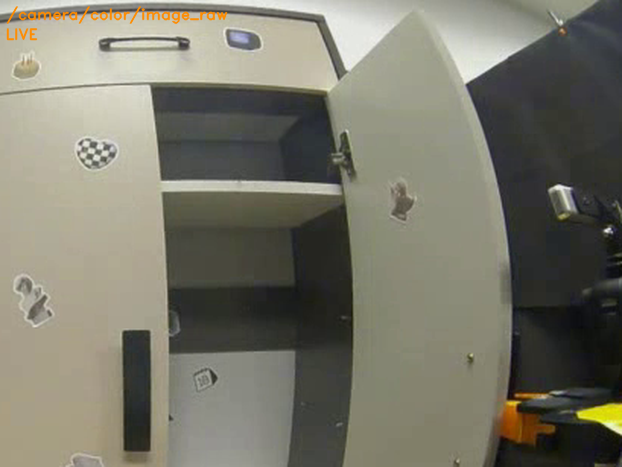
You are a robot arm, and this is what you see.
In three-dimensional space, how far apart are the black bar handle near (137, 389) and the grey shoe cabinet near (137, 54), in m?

Roughly 0.469 m in a straight line.

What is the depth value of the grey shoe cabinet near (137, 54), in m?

I'd say 0.573 m.

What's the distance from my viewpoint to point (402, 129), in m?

Somewhere near 0.489 m.

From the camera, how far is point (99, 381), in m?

Maybe 0.457 m.

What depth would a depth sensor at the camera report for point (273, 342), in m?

About 0.820 m from the camera.

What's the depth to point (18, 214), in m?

0.467 m, roughly.

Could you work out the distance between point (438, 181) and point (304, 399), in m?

They're about 0.497 m apart.

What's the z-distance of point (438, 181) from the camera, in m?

0.442 m or so.

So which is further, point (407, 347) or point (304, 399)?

I'd go with point (304, 399).

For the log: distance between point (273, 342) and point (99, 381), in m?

Roughly 0.397 m in a straight line.

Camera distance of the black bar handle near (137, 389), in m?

It's about 0.450 m away.

